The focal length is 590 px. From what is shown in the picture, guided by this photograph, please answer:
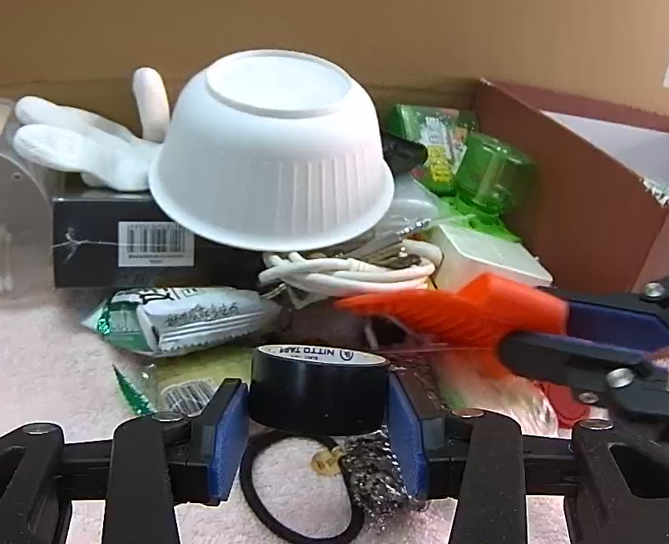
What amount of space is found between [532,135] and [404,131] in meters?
0.080

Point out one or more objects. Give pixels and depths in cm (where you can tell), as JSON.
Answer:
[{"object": "black hair tie", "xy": [302, 495]}, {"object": "upturned white bowl", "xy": [274, 161], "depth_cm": 22.4}, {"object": "black barcoded box", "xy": [125, 240], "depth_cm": 25.9}, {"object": "green jar", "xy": [495, 174], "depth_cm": 32.2}, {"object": "black tape roll", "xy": [318, 385], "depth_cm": 12.8}, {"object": "white glove", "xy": [85, 146], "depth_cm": 26.5}]

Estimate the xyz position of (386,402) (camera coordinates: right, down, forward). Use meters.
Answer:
(0.012, 0.030, 0.132)

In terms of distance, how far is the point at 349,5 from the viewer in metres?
0.329

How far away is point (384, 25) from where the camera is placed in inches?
13.49

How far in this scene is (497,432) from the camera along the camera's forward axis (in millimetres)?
93

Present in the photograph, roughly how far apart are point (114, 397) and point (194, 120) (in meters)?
0.123

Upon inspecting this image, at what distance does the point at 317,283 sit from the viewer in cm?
22.1

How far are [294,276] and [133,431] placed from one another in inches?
5.24

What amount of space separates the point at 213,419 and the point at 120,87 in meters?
0.267

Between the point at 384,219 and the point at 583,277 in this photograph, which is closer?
the point at 384,219

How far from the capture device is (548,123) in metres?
0.320

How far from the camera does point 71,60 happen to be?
0.296 metres

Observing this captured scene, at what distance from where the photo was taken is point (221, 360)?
0.240 m

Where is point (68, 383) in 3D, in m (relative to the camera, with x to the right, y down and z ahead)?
(-0.118, 0.051, 0.240)

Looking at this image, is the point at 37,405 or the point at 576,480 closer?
the point at 576,480

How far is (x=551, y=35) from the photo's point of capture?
0.382 meters

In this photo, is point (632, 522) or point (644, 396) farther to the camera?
point (644, 396)
